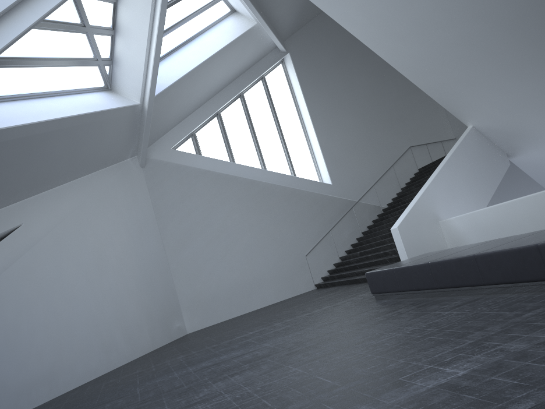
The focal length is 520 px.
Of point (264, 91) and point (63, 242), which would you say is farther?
point (264, 91)

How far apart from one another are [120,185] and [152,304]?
3.63 metres

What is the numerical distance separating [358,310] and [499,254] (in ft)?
11.3

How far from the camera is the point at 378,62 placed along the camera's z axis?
24.3m

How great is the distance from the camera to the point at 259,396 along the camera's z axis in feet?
17.2

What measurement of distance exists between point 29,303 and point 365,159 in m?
15.3

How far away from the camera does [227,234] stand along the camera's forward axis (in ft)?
58.8

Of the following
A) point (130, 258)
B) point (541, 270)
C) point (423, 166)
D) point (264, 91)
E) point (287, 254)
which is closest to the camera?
point (541, 270)

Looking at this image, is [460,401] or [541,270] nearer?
[460,401]

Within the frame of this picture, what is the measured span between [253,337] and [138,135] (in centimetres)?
853

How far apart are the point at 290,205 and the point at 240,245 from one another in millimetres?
2728

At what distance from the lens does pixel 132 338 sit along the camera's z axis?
13.4 meters

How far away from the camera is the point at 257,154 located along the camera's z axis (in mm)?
20147

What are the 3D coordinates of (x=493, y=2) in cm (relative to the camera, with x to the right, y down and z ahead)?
(456, -416, 1066)

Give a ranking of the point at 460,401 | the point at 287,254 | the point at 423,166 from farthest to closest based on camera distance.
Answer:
the point at 423,166
the point at 287,254
the point at 460,401

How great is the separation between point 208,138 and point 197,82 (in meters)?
2.42

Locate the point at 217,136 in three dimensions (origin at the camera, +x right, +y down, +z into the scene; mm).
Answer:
(-2082, -2568, 19471)

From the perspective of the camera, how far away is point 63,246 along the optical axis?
1195 centimetres

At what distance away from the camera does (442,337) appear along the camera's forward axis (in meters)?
5.41

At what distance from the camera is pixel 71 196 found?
13.0 metres

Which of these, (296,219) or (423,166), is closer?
(296,219)

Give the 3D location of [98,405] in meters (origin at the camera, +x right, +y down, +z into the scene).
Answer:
(-2.62, 3.01, 7.77)

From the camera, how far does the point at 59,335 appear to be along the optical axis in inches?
430
